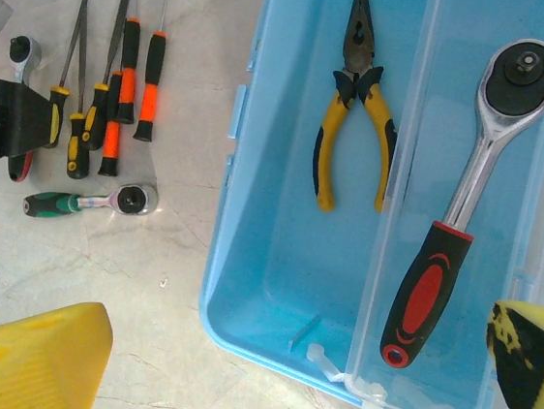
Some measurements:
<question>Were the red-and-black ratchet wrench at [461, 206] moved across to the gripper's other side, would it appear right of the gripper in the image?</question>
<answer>No</answer>
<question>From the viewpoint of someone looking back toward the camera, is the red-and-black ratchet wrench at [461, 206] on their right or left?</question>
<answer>Left</answer>
